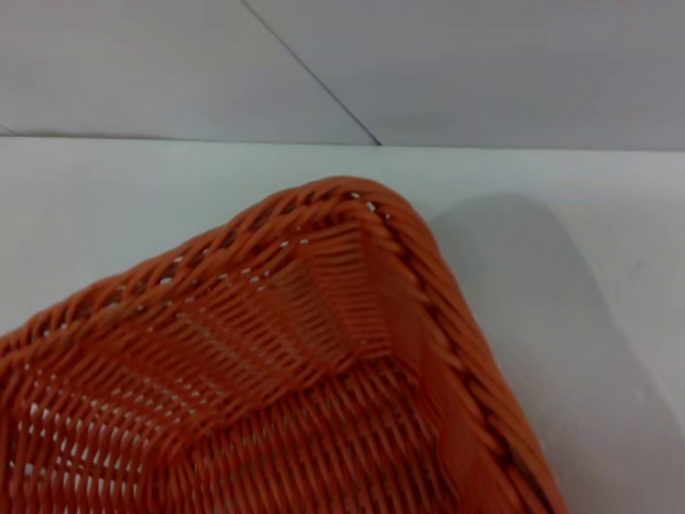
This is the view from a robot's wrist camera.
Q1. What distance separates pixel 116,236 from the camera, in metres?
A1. 0.431 m.

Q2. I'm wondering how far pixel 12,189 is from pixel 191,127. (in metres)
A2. 0.208 m.

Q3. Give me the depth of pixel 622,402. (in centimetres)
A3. 24.1 cm.

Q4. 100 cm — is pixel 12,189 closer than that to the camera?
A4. Yes.

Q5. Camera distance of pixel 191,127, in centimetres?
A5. 40.2 cm.

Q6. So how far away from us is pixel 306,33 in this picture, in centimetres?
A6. 25.9 cm.

